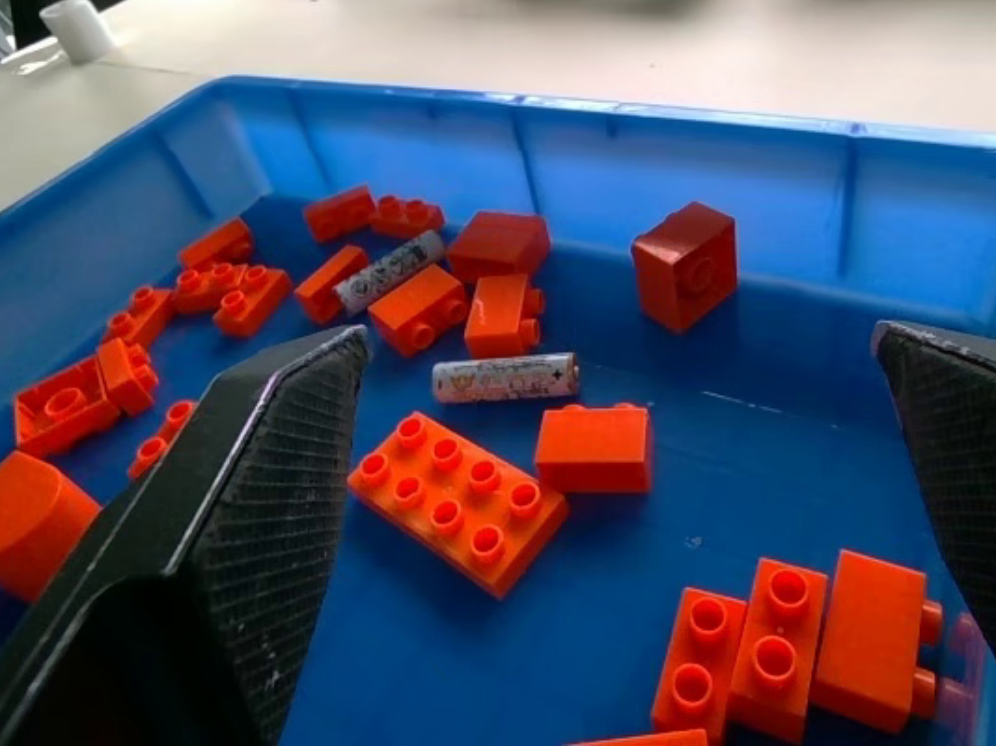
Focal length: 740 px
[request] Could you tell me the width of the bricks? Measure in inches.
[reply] approximately 1.2 inches
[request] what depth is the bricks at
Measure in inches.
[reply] approximately 7.8 inches
